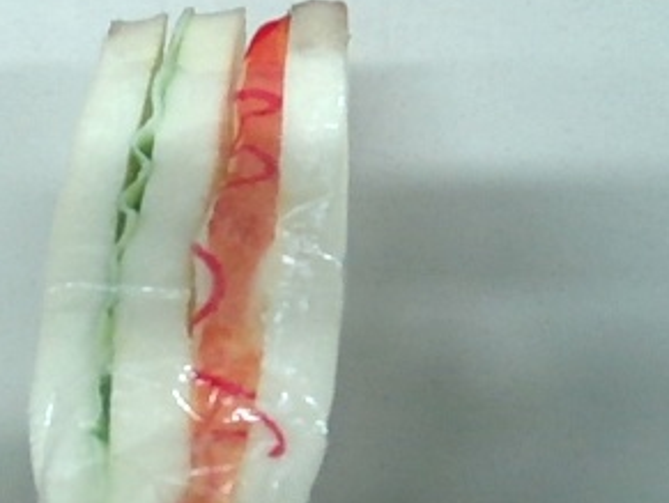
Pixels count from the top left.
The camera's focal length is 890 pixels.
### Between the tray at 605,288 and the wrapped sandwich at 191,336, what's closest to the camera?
The wrapped sandwich.

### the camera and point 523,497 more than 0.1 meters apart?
Yes.

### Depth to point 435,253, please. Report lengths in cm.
25.1 centimeters.

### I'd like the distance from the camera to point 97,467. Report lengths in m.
0.119 meters.

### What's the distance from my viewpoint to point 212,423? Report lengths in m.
0.122 meters.

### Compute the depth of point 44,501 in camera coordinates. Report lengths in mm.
120 millimeters.

